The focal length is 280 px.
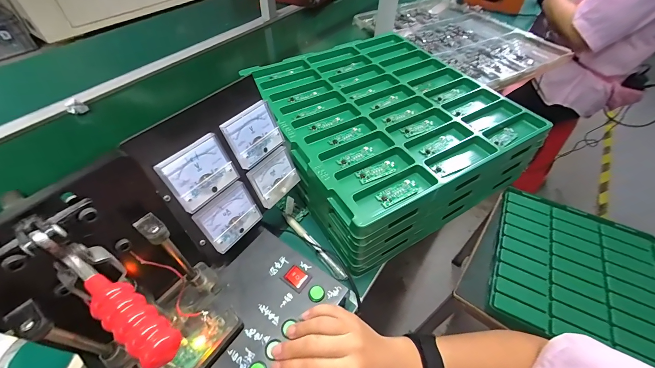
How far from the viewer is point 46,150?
611 millimetres

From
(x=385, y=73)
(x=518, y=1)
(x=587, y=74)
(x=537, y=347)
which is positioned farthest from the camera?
(x=518, y=1)

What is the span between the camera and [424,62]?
58.3 centimetres

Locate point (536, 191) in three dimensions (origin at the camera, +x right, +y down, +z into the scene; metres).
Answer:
(1.162, 0.043, 1.555)

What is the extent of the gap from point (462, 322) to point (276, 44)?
1.202 metres

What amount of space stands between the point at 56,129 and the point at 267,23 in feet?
2.247

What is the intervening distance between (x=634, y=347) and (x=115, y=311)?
89.0cm

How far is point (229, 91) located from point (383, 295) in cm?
100.4

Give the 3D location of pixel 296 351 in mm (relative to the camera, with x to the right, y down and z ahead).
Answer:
(-29, 156, 261)

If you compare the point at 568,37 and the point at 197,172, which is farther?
the point at 568,37

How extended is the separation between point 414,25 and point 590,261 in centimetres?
84.7

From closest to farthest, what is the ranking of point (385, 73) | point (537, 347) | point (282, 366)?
point (282, 366), point (537, 347), point (385, 73)

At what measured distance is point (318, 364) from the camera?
0.831ft

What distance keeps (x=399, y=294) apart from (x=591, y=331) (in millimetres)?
587

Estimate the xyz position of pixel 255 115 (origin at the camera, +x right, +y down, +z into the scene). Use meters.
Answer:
(-0.084, -0.081, 0.329)

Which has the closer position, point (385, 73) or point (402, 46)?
point (385, 73)

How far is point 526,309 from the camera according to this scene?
62.1 centimetres

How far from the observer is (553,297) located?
0.636 metres

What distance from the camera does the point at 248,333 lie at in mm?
292

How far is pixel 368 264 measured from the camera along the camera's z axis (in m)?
0.381

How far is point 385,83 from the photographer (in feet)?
1.744

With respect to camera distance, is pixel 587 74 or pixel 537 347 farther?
pixel 587 74

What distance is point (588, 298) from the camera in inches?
24.80
